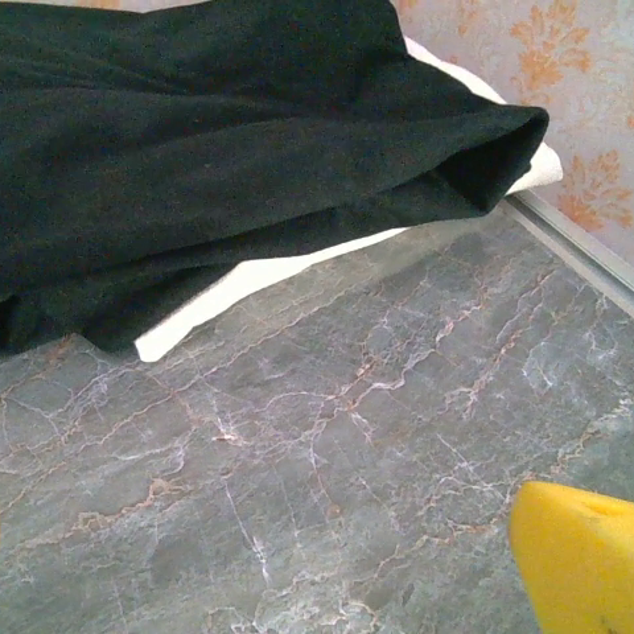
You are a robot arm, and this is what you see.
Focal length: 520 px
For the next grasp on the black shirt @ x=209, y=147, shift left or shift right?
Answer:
Left, no doubt.
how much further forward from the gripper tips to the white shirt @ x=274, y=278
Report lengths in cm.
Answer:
Estimated 13.1 centimeters.
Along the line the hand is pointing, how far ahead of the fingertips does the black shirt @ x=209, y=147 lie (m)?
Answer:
It's 0.145 meters.
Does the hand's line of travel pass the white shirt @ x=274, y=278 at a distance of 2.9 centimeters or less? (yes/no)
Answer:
Yes.
